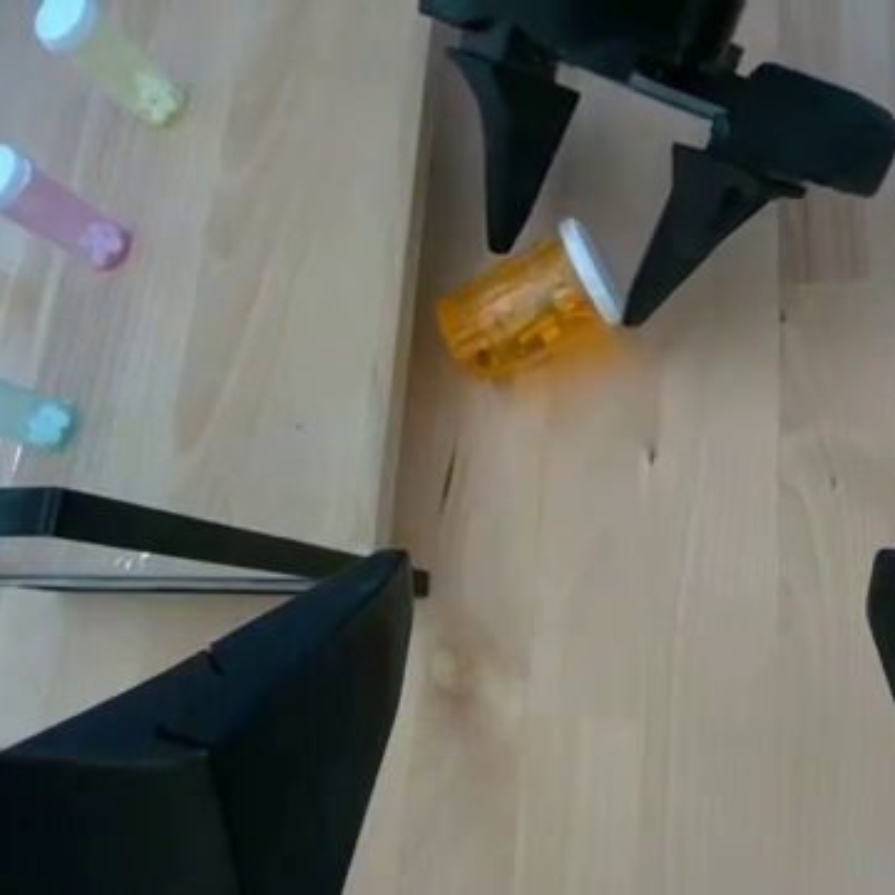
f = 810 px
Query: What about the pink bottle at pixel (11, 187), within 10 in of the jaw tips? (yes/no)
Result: no
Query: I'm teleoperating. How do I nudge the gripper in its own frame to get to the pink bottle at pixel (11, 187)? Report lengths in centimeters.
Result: 23.4 cm left, 4.7 cm up and 24.3 cm forward
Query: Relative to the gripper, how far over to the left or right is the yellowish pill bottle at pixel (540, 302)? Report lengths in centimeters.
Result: 1.9 cm left
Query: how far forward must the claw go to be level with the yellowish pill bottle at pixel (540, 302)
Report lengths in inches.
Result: 8.6 in
